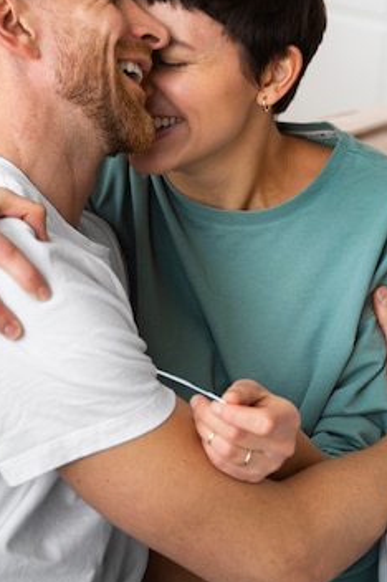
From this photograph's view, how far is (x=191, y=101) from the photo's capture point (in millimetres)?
1572

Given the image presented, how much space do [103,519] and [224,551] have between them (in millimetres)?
144

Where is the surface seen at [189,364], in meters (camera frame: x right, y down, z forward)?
(0.00, 0.08, 1.64)

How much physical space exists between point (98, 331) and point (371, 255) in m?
0.47

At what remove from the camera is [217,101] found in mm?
1578

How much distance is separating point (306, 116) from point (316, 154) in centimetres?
244

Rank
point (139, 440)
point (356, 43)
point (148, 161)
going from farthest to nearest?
point (356, 43) → point (148, 161) → point (139, 440)

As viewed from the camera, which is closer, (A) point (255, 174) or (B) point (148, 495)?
(B) point (148, 495)

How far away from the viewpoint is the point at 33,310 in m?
1.21

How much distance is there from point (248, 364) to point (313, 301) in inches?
3.8

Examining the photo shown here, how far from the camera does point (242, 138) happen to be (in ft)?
5.38

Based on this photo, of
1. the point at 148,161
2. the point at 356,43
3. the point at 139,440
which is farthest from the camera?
the point at 356,43

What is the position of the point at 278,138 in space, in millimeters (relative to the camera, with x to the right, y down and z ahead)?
(94, -169, 1693)

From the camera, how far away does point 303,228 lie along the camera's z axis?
1.63 metres

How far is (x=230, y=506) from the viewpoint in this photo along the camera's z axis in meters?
1.25

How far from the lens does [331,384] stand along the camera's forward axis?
161 centimetres

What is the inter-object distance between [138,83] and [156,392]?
0.39 meters

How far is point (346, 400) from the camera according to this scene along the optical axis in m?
1.60

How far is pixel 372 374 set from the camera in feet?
5.26

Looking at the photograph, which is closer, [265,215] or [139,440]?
[139,440]

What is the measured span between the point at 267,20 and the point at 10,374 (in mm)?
550

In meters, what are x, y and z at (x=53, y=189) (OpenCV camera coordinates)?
(-0.13, -0.09, 1.40)

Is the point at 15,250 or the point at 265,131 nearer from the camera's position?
the point at 15,250
